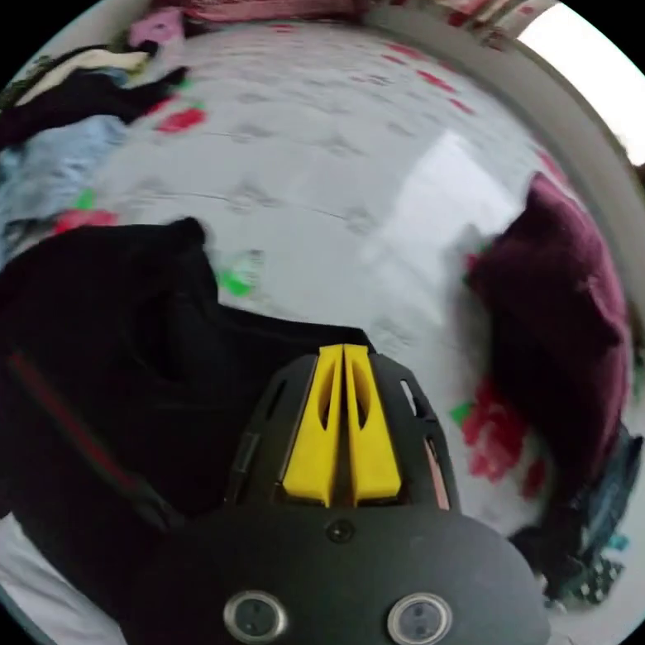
From the camera's point of view, is the spot at pixel (418, 319) more than 40 cm away? (yes/no)
no

Order the spot at pixel (485, 227) and the spot at pixel (464, 422) by distance to the camera: which is closest?
the spot at pixel (464, 422)

Tell me the distance from the viewpoint to the spot at pixel (290, 253).
approx. 23.8 cm

Report the depth value at the spot at pixel (308, 322).
approx. 22.3 cm

How far do you reckon the spot at pixel (290, 253) is from the spot at pixel (464, 422)?
approx. 28.0 cm

please estimate depth for the spot at pixel (436, 275)
approx. 26.8 cm

